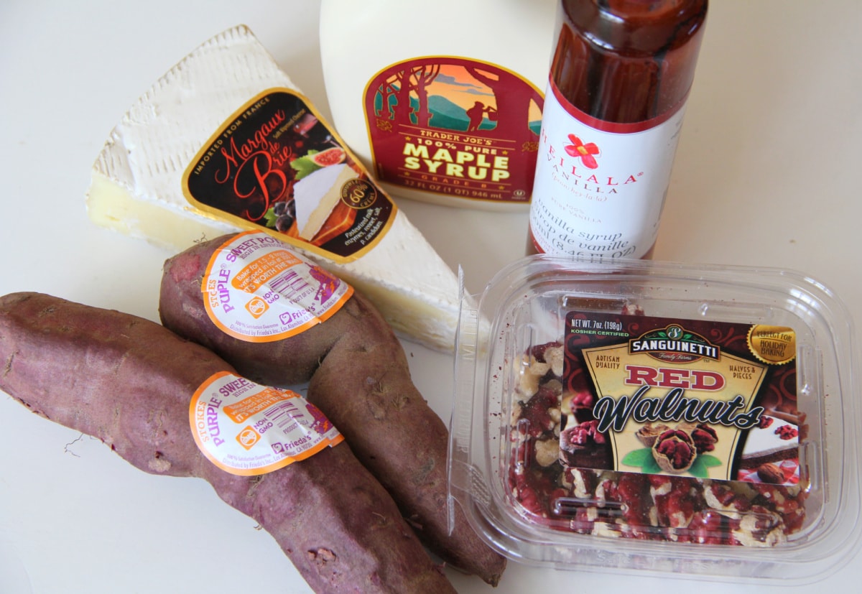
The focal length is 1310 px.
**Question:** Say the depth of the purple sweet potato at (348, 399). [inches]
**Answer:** around 18.4 inches

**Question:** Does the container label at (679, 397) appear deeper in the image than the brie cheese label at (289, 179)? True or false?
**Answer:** false

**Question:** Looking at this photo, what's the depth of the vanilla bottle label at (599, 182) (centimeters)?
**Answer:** around 43.6 centimeters

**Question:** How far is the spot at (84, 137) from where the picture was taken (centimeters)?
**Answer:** around 56.9 centimeters

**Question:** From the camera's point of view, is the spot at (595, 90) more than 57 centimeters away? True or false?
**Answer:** false

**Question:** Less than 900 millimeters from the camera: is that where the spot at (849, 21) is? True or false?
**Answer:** true

